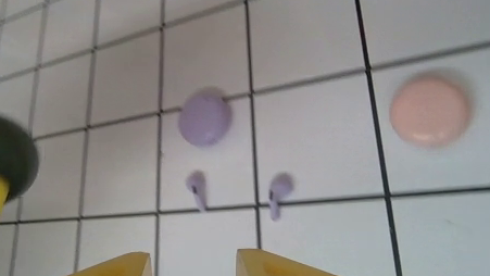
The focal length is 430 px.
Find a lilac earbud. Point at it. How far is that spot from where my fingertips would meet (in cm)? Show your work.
Where the fingertips would meet: pixel (193, 272), depth ~ 9.3 cm
Lilac earbud: pixel (283, 183), depth ~ 34.7 cm
Forward = object depth - fingertip depth = 34.7 - 9.3 = 25.4 cm
Right of the fingertips ~ 7.8 cm
Down from the fingertips ~ 2.1 cm
Distance = sqrt(forward**2 + right**2 + down**2) = sqrt(25.4**2 + 7.8**2 + 2.1**2) = 26.7 cm
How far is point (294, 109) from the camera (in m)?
0.362
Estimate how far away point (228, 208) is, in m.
0.367
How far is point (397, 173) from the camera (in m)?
0.307
